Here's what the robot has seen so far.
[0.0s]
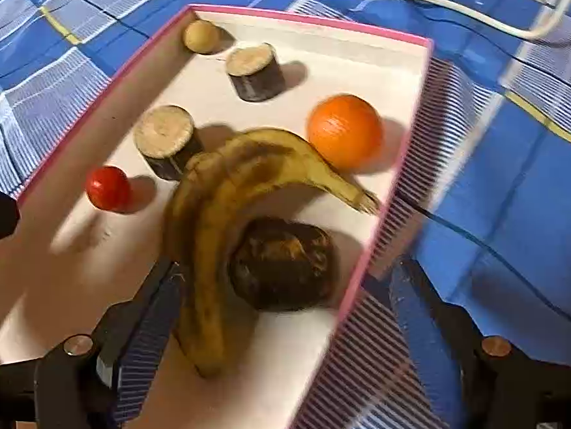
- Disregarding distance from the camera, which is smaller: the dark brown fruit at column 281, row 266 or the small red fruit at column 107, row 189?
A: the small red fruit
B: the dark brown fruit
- A
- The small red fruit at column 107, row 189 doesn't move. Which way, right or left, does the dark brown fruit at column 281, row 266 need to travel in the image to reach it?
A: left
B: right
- A
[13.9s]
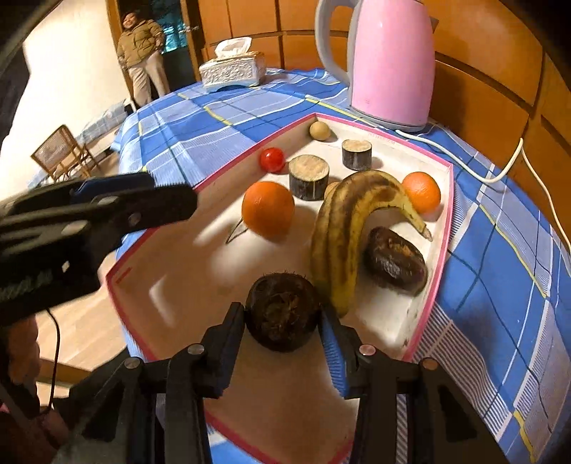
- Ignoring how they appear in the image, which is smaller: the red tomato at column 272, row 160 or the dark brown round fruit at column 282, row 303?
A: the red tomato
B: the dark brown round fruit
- A
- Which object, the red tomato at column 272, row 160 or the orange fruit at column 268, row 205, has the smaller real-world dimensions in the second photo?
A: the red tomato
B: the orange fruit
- A
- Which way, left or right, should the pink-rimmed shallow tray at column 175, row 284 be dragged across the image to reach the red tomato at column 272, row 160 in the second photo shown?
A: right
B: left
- A
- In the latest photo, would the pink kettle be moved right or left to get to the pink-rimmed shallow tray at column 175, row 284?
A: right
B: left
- B
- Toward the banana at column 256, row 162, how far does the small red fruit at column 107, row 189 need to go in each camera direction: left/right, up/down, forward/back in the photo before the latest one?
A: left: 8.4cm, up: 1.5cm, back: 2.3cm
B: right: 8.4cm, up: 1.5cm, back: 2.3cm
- B
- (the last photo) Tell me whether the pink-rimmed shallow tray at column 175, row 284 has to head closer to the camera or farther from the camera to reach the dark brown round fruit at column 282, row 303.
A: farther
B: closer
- B
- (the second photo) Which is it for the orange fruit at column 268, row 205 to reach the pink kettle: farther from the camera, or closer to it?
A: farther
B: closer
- A
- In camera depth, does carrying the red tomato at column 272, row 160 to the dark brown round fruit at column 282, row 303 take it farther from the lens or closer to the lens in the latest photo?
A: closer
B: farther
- A
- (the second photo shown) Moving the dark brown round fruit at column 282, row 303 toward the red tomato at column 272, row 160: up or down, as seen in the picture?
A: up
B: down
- A
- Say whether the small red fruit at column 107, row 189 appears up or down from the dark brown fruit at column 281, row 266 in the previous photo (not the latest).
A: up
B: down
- A
